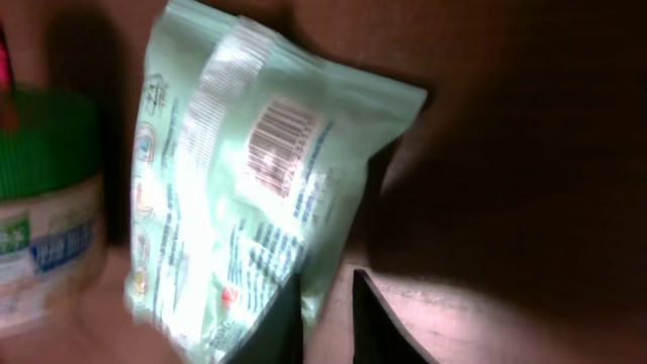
Measured in the wrist cam image, the barcode near (281,132)'s vertical distance from the end effector's aim line is 0.05 m up.
For the fingers to line up with the barcode near (281,132), the hand should shift 0.01 m left.
Seen from the camera, the barcode near (281,132) lies at a depth of 0.08 m.
